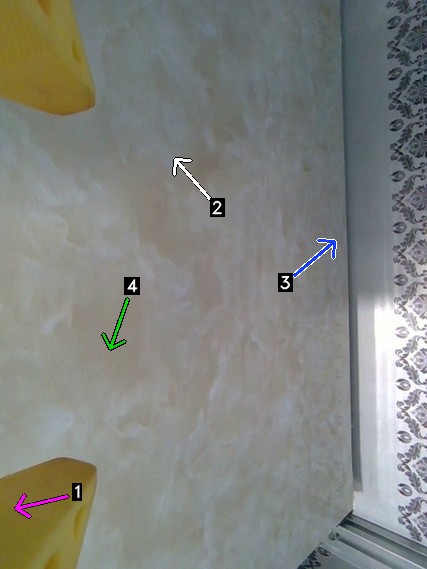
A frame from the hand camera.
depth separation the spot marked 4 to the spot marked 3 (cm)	18.3
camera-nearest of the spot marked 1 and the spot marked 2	spot marked 1
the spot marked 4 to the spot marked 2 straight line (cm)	12.5
